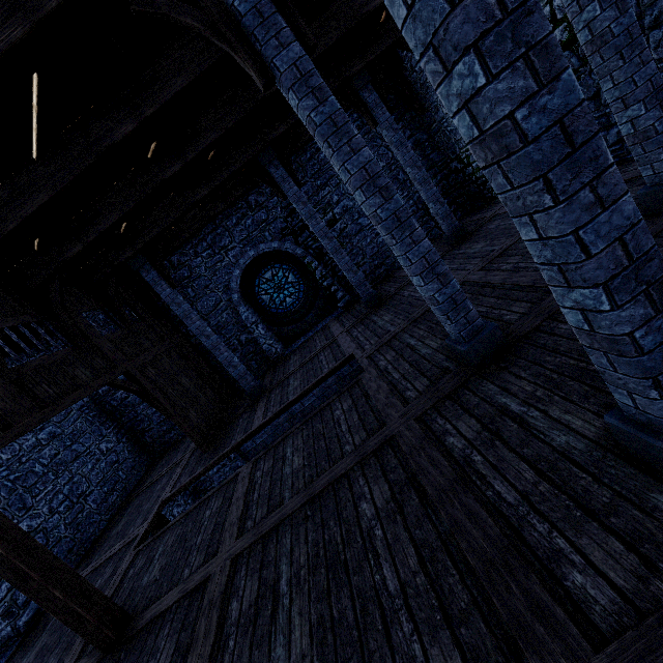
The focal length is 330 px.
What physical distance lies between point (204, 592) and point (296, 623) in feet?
6.27

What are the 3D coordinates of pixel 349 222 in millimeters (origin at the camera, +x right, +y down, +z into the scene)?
(679, -4093, 12414)

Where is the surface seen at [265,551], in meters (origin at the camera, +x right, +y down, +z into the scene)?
(-0.80, 2.69, 4.05)

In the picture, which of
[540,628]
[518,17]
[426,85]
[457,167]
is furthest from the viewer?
[457,167]

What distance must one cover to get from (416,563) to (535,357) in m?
2.50

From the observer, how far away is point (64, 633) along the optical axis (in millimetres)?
5797

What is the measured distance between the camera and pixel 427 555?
2.69m

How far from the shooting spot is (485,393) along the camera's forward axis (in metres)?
3.82

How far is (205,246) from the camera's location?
12039 mm

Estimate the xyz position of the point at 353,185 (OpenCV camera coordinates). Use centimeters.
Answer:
(25, -166, 378)

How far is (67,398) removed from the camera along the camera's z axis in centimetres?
612

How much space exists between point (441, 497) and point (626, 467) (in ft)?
4.53

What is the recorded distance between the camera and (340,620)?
272cm

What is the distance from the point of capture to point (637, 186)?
5527mm

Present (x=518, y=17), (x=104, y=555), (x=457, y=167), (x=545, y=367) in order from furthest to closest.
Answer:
(x=457, y=167) → (x=104, y=555) → (x=545, y=367) → (x=518, y=17)

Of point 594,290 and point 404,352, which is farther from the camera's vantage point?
point 404,352

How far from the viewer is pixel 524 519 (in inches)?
95.7

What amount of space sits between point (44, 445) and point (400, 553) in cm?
1153

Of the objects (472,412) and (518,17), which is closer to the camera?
(518,17)

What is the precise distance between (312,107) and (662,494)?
14.2ft

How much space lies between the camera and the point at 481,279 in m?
6.56

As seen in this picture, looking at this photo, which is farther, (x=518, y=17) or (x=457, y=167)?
(x=457, y=167)

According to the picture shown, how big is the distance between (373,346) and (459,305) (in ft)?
11.3
